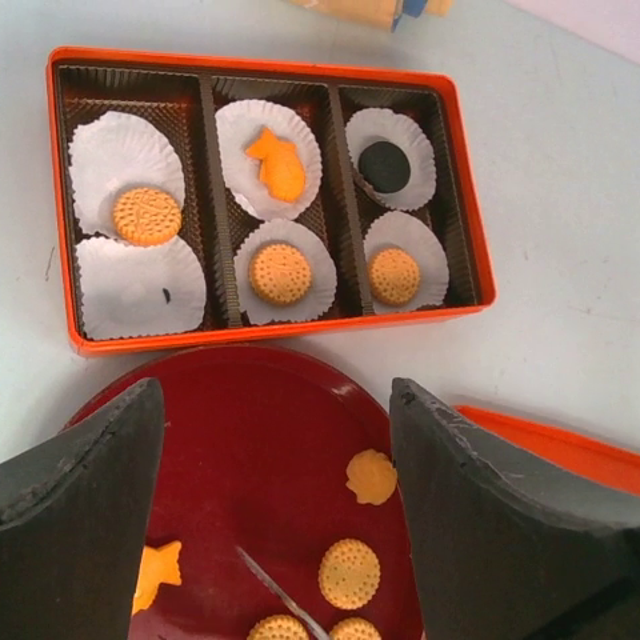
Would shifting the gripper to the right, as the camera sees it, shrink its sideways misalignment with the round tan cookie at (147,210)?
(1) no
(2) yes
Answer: 1
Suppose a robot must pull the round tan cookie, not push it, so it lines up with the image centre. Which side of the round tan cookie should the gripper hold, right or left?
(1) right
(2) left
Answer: 1
